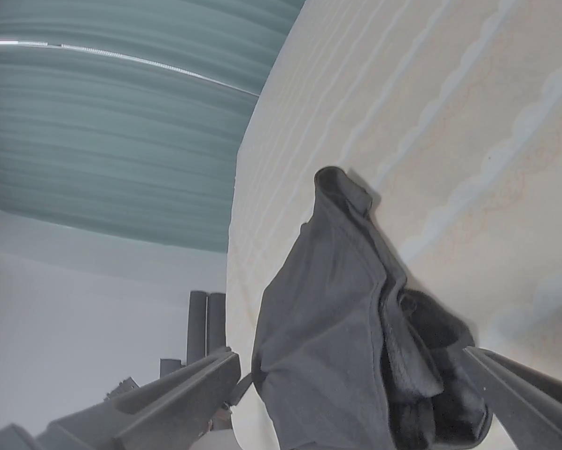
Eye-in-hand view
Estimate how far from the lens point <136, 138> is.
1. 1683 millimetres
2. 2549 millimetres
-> 1.
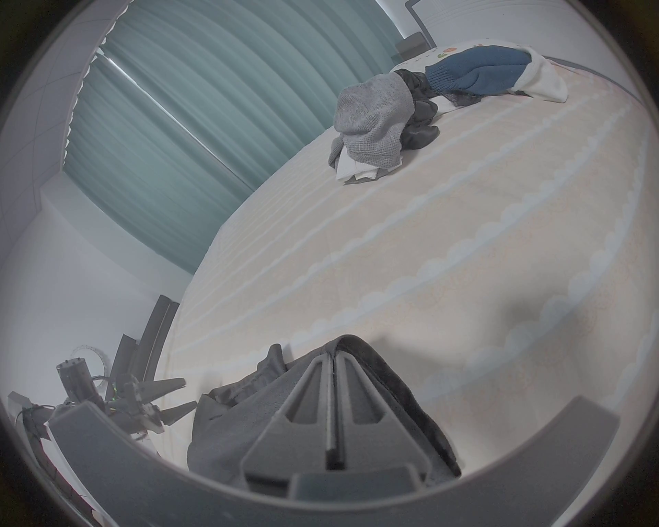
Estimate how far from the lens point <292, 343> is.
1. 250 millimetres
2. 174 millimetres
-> 2.
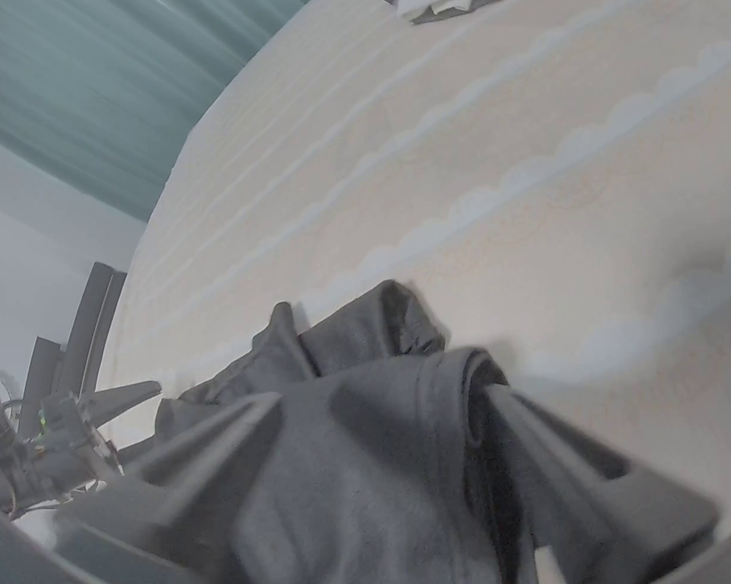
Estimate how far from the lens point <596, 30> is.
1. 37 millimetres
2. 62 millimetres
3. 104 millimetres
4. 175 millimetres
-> 3.
